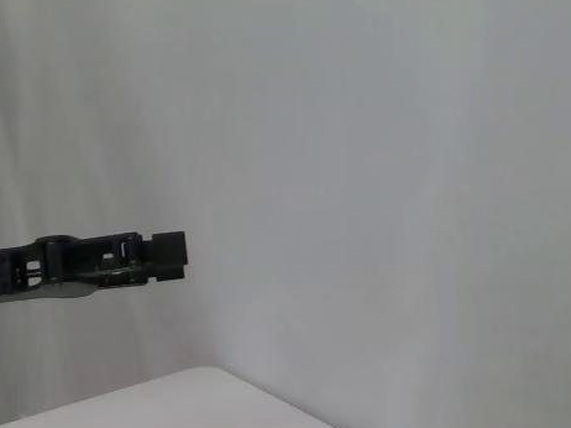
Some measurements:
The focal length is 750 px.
Guess how far the point at (313, 128) is from the lens. Reply in plain English.
The point at (313, 128) sits about 0.65 m away.
Please verify whether the lens is less than 0.2 m from the point at (483, 397).
No
Verify: the point at (42, 55) has smaller depth from the camera than the point at (20, 411).
Yes
distance camera the point at (252, 40)
Reply in plain English.
0.69 m.
What distance is the point at (422, 146) from the camera at? Reply in plain English.
0.56 m or so.
